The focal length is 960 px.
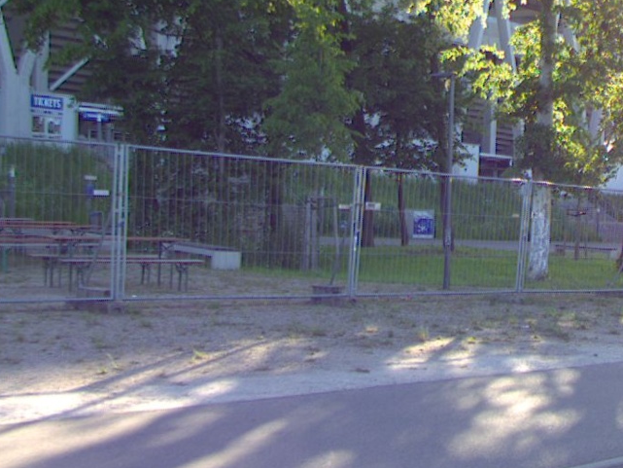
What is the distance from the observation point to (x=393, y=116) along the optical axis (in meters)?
31.8

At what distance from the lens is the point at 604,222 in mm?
67950

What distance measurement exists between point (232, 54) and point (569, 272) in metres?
11.1

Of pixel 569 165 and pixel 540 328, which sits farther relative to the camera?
pixel 569 165

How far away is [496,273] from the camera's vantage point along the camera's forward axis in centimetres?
2151

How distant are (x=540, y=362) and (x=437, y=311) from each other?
3954mm

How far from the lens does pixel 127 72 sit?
85.9ft

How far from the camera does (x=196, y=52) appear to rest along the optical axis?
89.2 ft

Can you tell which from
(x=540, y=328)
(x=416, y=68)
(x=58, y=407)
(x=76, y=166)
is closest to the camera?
(x=58, y=407)

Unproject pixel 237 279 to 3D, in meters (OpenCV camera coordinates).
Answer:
(-1.26, 0.78, 17.25)

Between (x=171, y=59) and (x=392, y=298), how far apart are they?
49.8 feet

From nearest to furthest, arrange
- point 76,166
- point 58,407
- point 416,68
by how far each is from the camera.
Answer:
point 58,407, point 416,68, point 76,166

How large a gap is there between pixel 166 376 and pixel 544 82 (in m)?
16.1

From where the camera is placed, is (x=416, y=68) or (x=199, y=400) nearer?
(x=199, y=400)

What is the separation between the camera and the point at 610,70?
25826 mm

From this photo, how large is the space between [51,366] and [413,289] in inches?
376

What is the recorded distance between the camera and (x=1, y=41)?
5347 centimetres

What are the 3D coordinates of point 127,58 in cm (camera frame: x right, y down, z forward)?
(-471, -438, 2598)

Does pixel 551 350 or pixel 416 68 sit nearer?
pixel 551 350

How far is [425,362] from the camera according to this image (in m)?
9.03

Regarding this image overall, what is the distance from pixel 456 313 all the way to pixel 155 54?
605 inches

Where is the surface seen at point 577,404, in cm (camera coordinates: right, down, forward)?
(205, 126, 722)

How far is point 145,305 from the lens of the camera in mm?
12799
